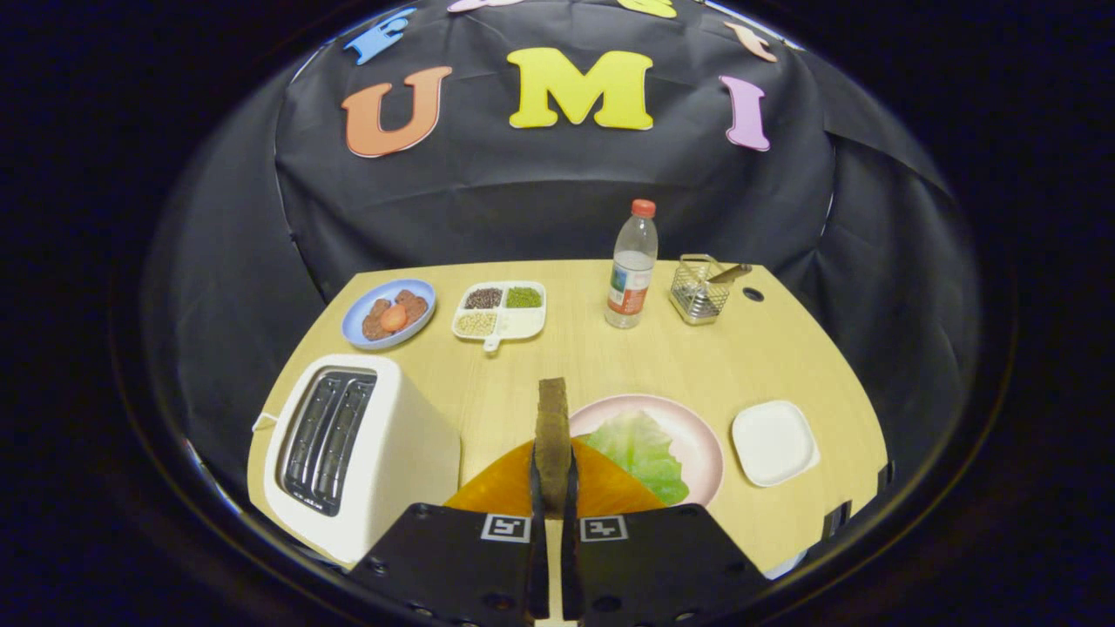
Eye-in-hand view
Which appears later when sweeping across the photo from right to left, the plastic bottle @ (637, 242) or the white toaster?
Answer:
the white toaster
Which piece, right or left, would the plastic bottle @ (637, 242) land in if the picture were sliced top to bottom at a point between the white toaster and the plastic bottle @ (637, 242)?
Answer:
right
After a quarter turn clockwise of the image, which of the plastic bottle @ (637, 242) or the white toaster lies closer to the left edge?
Answer:
the white toaster
